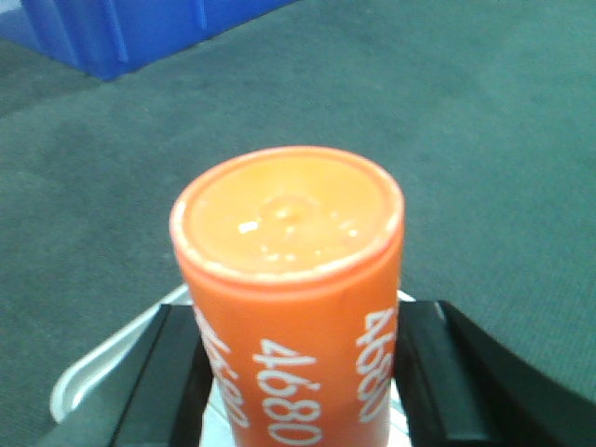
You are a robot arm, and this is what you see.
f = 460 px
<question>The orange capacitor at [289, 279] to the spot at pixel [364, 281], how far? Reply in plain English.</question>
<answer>The orange capacitor at [289, 279] and the spot at pixel [364, 281] are 1.2 cm apart.</answer>
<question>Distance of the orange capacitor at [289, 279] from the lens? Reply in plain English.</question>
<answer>The camera's distance to the orange capacitor at [289, 279] comes out to 6.9 cm.</answer>
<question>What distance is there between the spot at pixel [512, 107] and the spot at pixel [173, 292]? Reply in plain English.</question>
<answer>Between the spot at pixel [512, 107] and the spot at pixel [173, 292], the distance is 30.7 cm.</answer>
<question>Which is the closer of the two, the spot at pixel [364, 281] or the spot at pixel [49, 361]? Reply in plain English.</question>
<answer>Comparing the spot at pixel [364, 281] and the spot at pixel [49, 361], the smaller distance from the camera belongs to the spot at pixel [364, 281].</answer>
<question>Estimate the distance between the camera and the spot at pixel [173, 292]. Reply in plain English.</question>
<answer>The distance from the camera to the spot at pixel [173, 292] is 23.5 cm.</answer>
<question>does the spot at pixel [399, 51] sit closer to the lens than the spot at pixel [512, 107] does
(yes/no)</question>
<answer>No.</answer>
